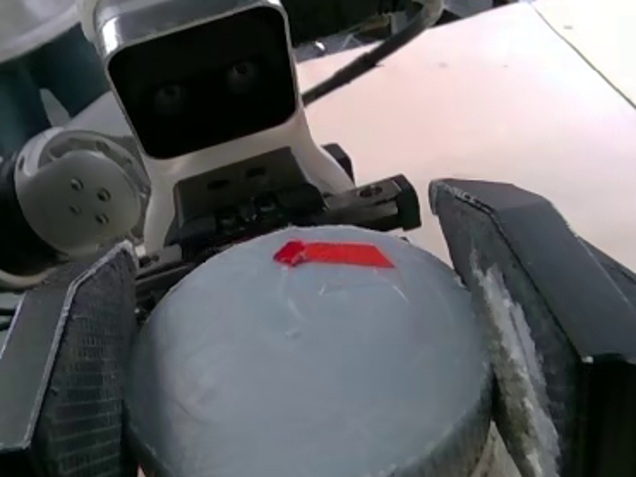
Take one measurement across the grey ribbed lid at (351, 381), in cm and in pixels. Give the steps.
Actual size ≈ 4.3 cm
Endpoints: (129, 410), (488, 364)
Size in pixels = √((488 - 129)² + (410 - 364)²) = 362 px
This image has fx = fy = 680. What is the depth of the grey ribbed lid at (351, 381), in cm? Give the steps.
Depth = focal length · actual size / size in pixels = 680 · 4.3 / 362 = 8.1 cm
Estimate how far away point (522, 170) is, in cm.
43.1
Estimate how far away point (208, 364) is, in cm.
8.5
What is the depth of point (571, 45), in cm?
54.8
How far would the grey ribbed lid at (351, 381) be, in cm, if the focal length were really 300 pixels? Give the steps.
Depth = focal length · actual size / size in pixels = 300 · 4.3 / 362 = 3.6 cm
